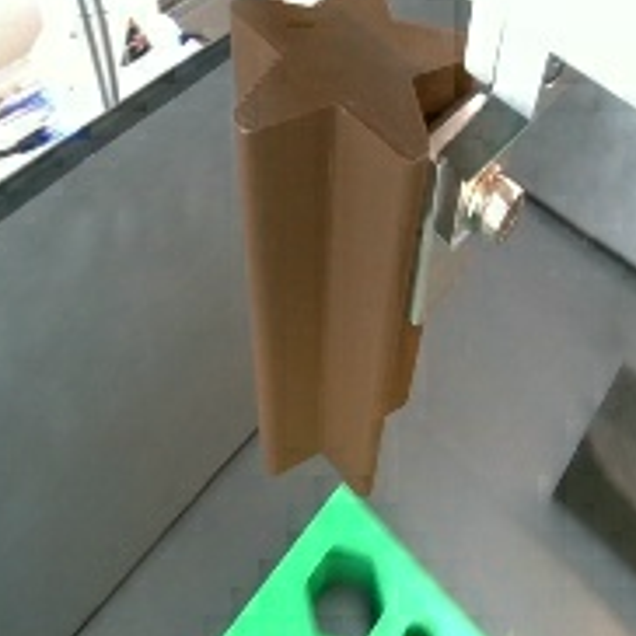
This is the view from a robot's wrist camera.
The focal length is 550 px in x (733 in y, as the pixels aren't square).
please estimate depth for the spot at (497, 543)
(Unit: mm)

About 421 millimetres.

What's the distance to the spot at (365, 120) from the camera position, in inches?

Looks like 4.3 inches.

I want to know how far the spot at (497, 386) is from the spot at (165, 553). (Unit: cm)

My estimate is 30.4 centimetres.

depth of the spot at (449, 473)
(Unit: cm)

The spot at (449, 473) sits about 45.1 centimetres away.

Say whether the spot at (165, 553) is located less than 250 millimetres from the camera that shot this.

no

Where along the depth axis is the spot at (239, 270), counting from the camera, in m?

That's 0.462 metres.

